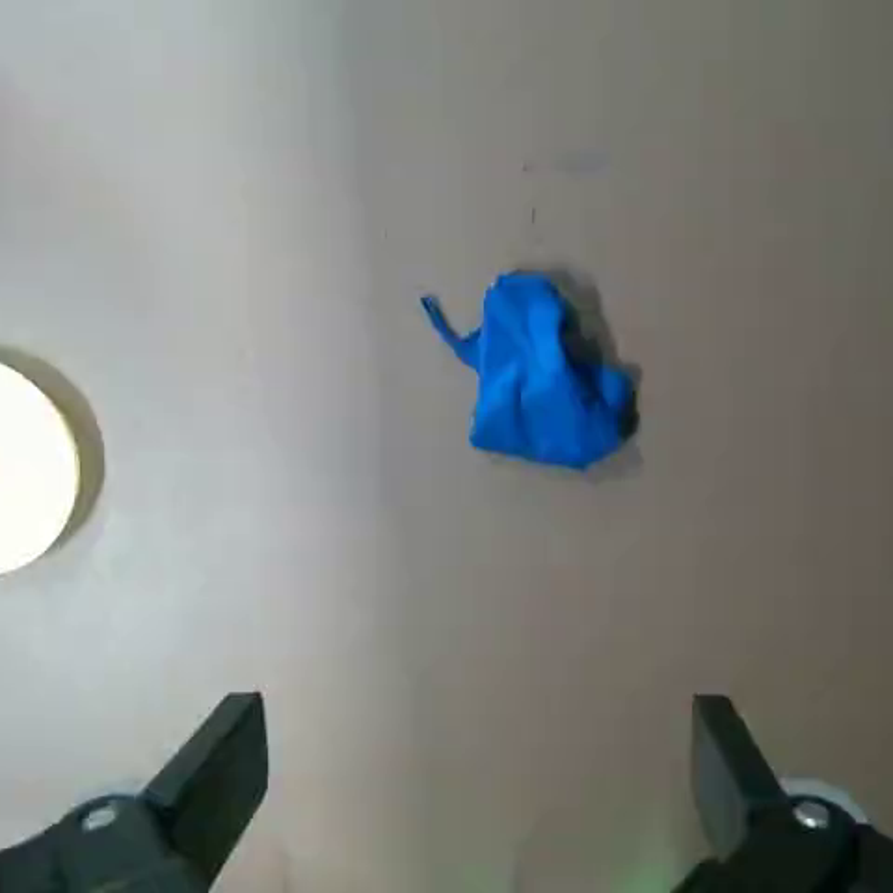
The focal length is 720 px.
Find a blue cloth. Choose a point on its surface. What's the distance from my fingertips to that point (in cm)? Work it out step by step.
Where the fingertips would meet: pixel (483, 702), depth ≈ 15.6 cm
Blue cloth: pixel (551, 408), depth ≈ 55.0 cm
Forward = object depth - fingertip depth = 55.0 - 15.6 = 39.4 cm
Right of the fingertips ≈ 3.0 cm
Down from the fingertips ≈ -8.6 cm
Distance = sqrt(forward^2 + right^2 + down^2) = sqrt(39.4^2 + 3.0^2 + (-8.6)^2) = 40.4 cm
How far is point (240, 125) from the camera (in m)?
0.560
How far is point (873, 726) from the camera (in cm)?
62.1
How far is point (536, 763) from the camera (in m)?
0.630
